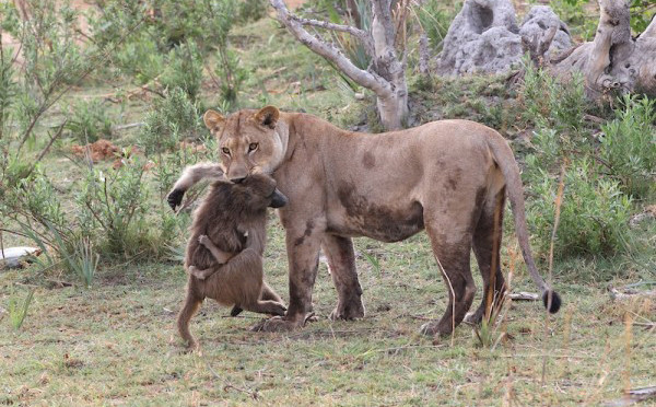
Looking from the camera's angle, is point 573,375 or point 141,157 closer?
point 573,375

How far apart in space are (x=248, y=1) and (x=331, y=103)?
8.39 metres

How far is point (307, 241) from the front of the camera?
13.2 metres

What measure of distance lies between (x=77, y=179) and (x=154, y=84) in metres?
4.00

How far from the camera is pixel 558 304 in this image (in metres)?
11.0

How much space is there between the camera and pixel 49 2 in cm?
1889

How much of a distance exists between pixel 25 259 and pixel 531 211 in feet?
13.1

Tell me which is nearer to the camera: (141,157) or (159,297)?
(159,297)

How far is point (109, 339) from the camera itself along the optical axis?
42.7 ft

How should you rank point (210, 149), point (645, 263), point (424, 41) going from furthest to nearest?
point (424, 41), point (210, 149), point (645, 263)

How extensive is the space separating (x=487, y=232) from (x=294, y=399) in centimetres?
274

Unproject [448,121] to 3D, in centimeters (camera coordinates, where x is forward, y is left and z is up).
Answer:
(1237, -68, 46)

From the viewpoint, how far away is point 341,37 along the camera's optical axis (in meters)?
21.1

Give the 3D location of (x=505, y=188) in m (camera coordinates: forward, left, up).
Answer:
(12.31, -1.00, 0.08)

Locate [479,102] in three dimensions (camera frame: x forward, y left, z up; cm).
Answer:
(1898, -131, 88)

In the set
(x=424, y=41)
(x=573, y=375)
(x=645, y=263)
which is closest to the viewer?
(x=573, y=375)

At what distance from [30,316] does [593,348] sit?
444 cm

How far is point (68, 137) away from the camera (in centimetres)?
2345

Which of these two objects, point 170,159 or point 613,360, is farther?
point 170,159

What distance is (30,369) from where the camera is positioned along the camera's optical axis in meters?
11.8

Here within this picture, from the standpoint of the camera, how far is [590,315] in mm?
12672

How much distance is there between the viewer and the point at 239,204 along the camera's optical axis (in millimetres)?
12969

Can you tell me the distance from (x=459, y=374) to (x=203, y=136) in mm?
10490
